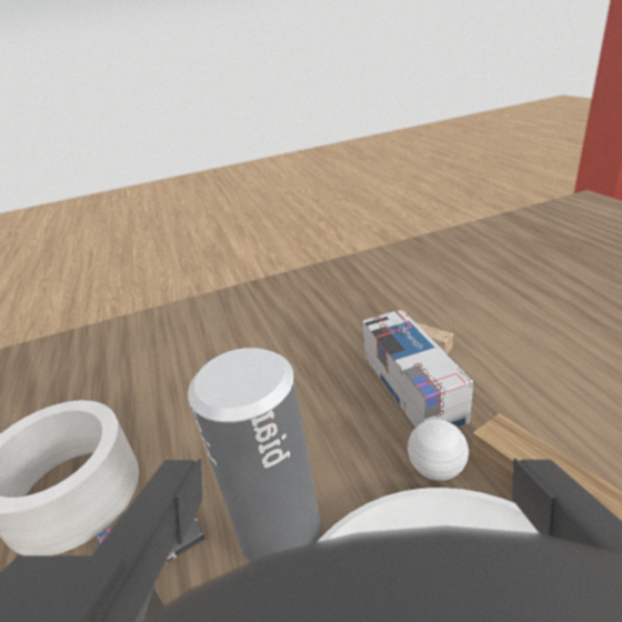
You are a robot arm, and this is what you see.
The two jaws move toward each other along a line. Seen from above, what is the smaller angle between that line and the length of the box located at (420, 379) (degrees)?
71

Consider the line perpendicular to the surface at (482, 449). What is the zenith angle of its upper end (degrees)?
90

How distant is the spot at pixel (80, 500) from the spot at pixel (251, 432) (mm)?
161

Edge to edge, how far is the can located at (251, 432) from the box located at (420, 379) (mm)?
99

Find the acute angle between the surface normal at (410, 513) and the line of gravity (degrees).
25

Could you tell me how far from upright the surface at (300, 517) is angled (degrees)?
0

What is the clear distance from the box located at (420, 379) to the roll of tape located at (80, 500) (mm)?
211

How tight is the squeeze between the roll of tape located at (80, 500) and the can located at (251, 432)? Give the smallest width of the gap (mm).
91

